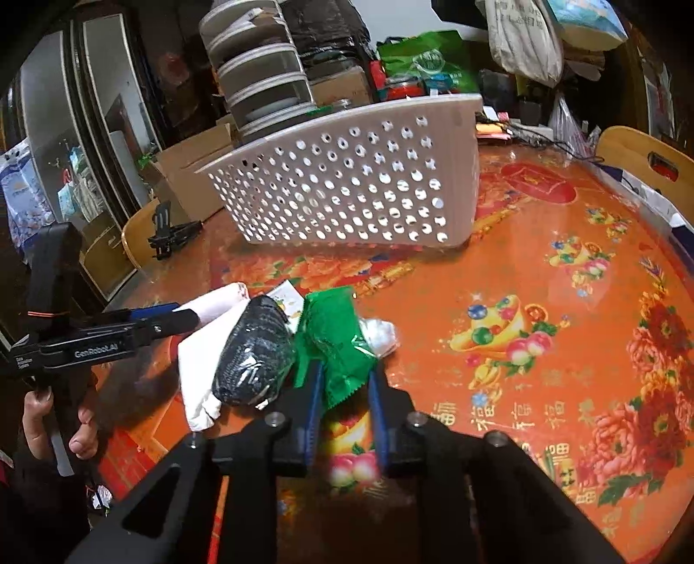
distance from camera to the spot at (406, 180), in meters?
Estimated at 0.170 m.
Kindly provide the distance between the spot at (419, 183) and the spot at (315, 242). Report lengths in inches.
That's roughly 5.8 in.
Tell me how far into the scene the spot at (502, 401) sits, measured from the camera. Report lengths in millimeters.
Somewhere near 112 mm.
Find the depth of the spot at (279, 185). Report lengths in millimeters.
218 mm.
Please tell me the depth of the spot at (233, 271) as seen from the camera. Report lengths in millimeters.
That's 301 mm.
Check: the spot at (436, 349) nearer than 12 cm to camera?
no
